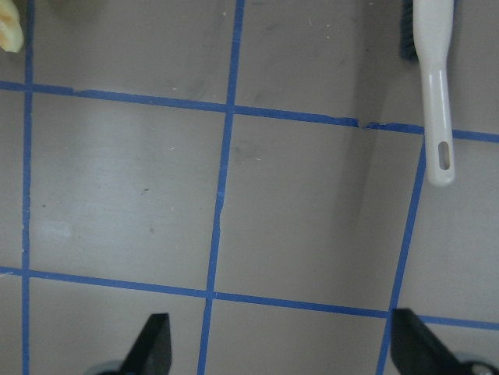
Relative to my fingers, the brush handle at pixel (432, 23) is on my right.
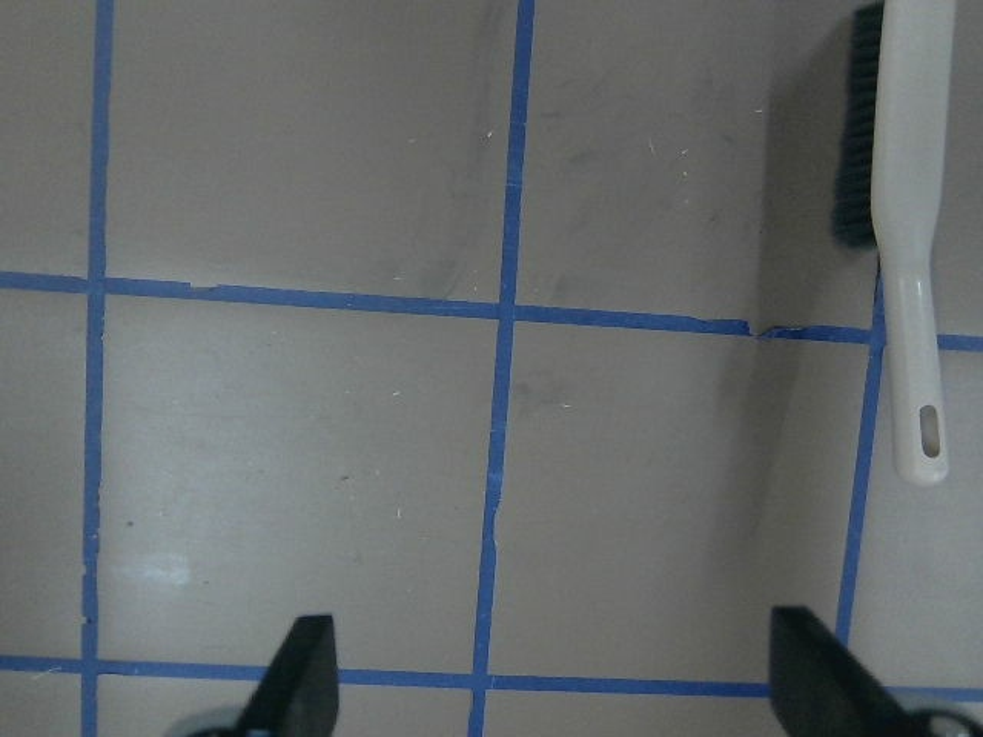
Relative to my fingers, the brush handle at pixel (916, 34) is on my right.
